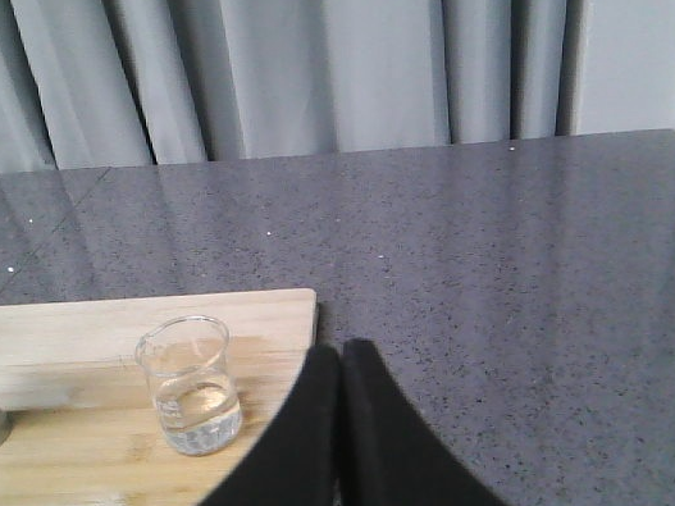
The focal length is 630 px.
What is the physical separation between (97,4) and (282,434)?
739 millimetres

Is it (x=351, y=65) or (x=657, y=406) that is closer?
(x=657, y=406)

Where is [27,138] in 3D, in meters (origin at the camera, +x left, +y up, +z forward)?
(0.378, 0.140, 0.770)

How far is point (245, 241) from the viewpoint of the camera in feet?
1.933

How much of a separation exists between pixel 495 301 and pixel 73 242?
0.405 meters

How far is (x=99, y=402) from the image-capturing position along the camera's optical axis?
39.6cm

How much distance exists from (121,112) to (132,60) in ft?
0.204

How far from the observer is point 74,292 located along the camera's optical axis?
540 millimetres

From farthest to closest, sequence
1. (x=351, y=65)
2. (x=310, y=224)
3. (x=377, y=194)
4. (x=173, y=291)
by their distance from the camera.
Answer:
(x=351, y=65)
(x=377, y=194)
(x=310, y=224)
(x=173, y=291)

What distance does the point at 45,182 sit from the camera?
75.8 centimetres

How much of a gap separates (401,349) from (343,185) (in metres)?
0.277

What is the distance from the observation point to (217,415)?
347 millimetres

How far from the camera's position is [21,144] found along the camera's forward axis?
2.538 feet

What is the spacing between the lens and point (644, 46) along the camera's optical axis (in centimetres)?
67.2

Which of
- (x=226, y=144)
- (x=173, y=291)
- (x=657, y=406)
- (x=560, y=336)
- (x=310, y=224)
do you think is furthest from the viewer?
(x=226, y=144)

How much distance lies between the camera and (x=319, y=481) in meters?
0.074

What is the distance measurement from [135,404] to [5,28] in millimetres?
536

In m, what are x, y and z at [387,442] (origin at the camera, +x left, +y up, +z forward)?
(-0.006, -0.024, 0.082)

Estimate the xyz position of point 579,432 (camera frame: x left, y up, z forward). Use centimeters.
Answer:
(-13.7, -10.1, 36.2)

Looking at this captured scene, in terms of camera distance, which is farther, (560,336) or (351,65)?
(351,65)

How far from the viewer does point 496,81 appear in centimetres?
70.5

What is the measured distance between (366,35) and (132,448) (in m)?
0.506
